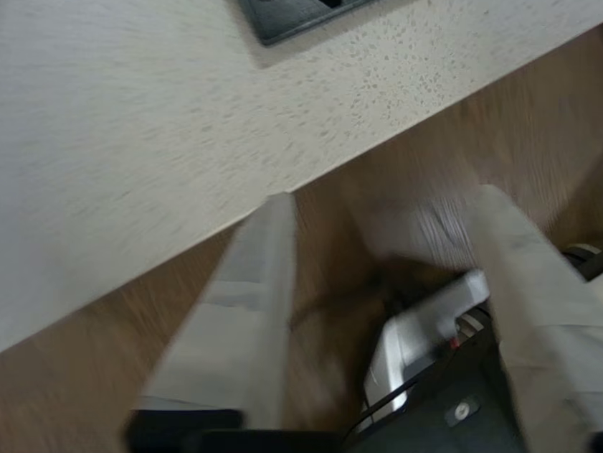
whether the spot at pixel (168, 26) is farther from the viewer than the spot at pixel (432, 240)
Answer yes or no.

no

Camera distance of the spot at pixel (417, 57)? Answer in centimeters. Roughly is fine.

about 33 cm

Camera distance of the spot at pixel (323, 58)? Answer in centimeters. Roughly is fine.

about 32 cm

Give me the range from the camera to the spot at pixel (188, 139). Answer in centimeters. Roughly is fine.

about 31 cm

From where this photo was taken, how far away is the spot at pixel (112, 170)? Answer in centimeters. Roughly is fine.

about 31 cm

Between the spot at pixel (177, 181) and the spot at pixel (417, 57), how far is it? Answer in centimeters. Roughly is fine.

about 19 cm

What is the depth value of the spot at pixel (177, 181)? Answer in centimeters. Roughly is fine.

about 31 cm

